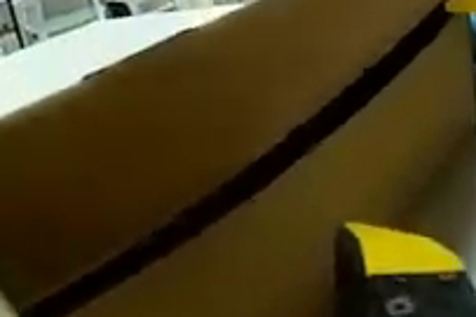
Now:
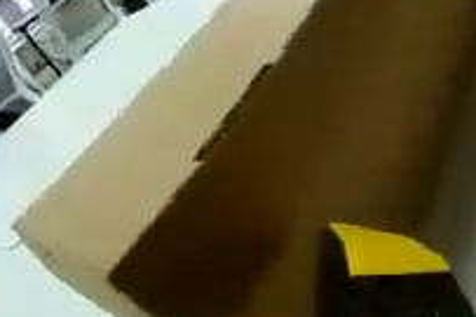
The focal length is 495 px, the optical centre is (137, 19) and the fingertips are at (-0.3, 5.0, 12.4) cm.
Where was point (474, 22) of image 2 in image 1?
[447, 153]
